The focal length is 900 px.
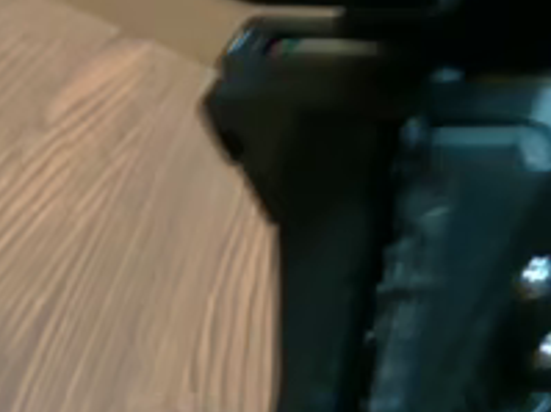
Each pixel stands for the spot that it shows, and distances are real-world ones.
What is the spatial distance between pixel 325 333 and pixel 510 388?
0.039 metres

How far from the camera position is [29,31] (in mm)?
836

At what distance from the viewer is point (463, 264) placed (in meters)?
0.133

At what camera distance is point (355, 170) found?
0.150 meters

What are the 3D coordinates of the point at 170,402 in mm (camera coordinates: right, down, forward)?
(-58, 110, 511)

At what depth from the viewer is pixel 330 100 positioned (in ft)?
0.515

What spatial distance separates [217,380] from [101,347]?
7.1 centimetres

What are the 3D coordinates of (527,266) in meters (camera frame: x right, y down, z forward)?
(0.039, 0.009, 0.139)

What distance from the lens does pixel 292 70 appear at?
16.6 cm

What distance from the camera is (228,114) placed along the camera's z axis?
6.66 inches

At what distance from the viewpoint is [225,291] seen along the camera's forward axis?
62.1 centimetres

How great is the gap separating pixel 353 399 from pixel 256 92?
2.32 inches

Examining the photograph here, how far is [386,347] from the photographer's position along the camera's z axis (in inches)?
5.23

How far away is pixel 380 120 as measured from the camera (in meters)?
0.151

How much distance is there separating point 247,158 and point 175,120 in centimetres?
64.4

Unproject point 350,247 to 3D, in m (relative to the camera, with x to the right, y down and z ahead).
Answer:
(0.012, 0.007, 0.145)

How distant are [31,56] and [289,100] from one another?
68.0 cm
